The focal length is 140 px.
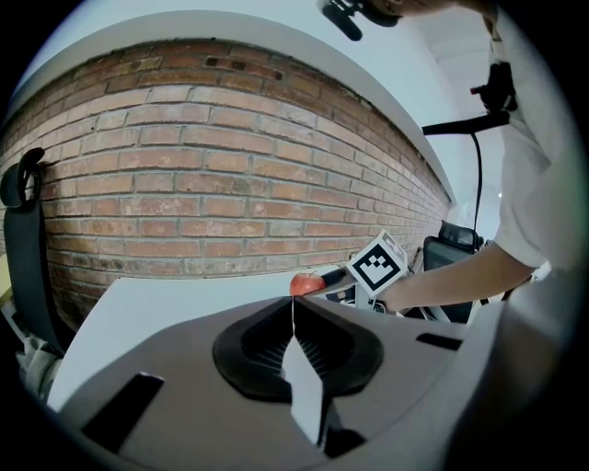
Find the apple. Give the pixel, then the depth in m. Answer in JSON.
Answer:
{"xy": [304, 284], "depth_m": 0.264}

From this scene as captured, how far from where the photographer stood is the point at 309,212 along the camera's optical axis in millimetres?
458

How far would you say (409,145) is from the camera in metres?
0.602

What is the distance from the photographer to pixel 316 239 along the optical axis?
50.5cm

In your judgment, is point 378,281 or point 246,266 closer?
point 378,281

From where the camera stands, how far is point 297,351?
22.5 centimetres

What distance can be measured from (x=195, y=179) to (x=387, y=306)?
49.3 centimetres

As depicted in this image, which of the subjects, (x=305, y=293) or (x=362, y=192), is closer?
(x=305, y=293)

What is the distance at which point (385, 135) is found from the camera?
498 millimetres

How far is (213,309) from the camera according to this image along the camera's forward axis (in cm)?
28.1

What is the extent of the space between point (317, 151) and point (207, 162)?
324 millimetres

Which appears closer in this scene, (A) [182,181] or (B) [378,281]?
(B) [378,281]

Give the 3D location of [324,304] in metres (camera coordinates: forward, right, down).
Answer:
(0.091, 0.022, 0.051)

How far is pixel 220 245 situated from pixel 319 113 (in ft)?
1.681

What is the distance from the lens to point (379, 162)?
0.530 meters

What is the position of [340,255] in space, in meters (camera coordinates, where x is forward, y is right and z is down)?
(0.589, 0.208, 0.096)

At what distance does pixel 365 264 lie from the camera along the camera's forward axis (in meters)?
0.184

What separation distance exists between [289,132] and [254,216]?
10.54 inches
